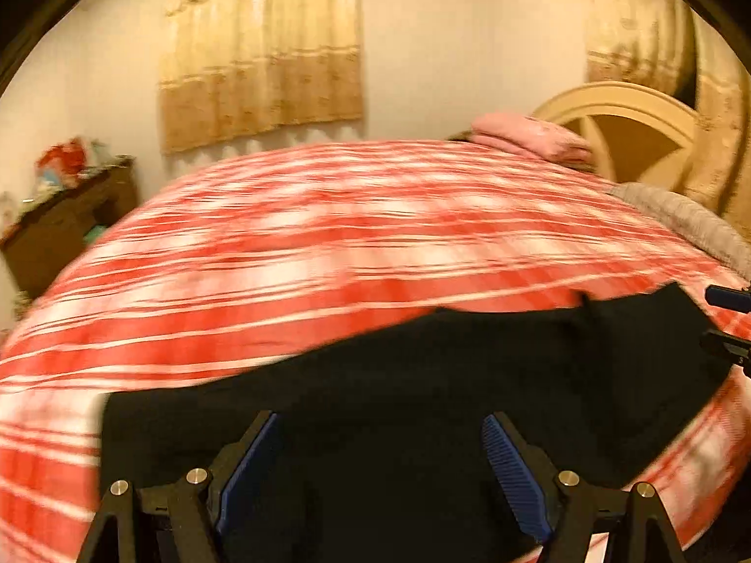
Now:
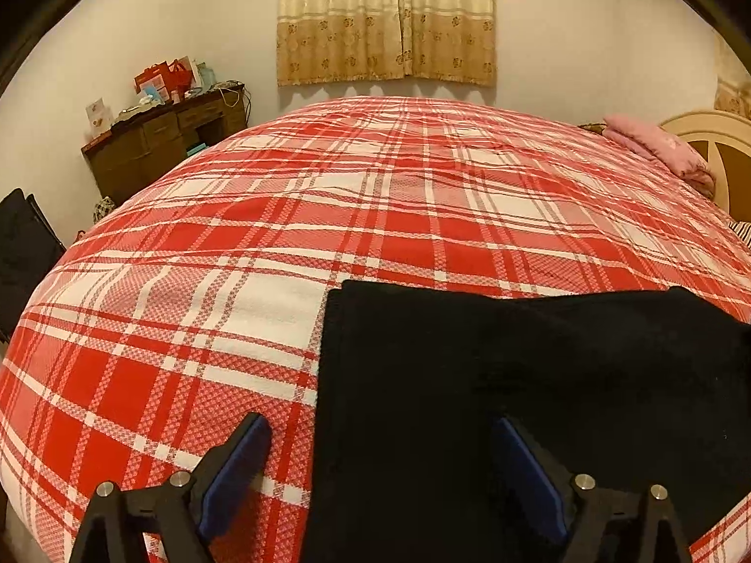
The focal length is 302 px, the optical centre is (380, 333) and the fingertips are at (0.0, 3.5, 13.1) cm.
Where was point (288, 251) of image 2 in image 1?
[98, 370]
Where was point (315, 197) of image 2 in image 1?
[127, 313]
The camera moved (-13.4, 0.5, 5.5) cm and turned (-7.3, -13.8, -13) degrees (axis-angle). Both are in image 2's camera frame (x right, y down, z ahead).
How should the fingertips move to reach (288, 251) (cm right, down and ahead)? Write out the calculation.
Same point in image 1: (98, 370)
Lens distortion: too large to triangulate
Depth ≈ 16.7 cm
Right of the camera ≈ -5.4 cm
Down from the camera ≈ -4.8 cm
Offset = (right, down, depth) − fingertips = (-5.4, -4.8, 16.7) − (0.0, 3.5, 13.1) = (-5.4, -8.3, 3.6) cm
Would the fingertips close on that exact spot? no
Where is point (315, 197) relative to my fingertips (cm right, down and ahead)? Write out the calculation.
Same point in image 1: (127, 313)
Lens distortion: too large to triangulate
Depth ≈ 22.1 cm
Right of the camera ≈ -5.3 cm
Down from the camera ≈ -10.9 cm
Offset = (right, down, depth) − fingertips = (-5.3, -10.9, 22.1) − (0.0, 3.5, 13.1) = (-5.3, -14.4, 9.0) cm
Would the fingertips close on that exact spot? no
